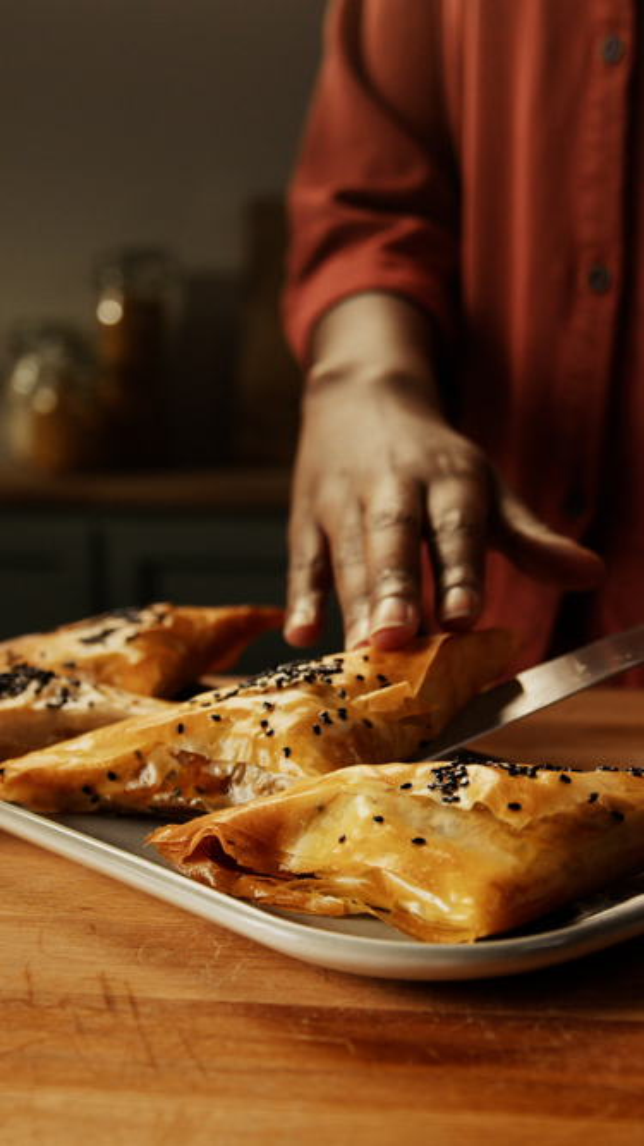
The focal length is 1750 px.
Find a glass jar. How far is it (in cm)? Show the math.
Location: (136, 349)
Opposite edges: (136, 248), (136, 466)
Size in pixels = 466 − 248 = 218 px
Actual size ≈ 21.0 cm
Distance from the camera = focal length × actual size / size in pixels = 1750 × 21.0 / 218 = 168.6 cm
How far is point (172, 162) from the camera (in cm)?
182.8
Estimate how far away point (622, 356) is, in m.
0.95
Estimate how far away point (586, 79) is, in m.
0.93
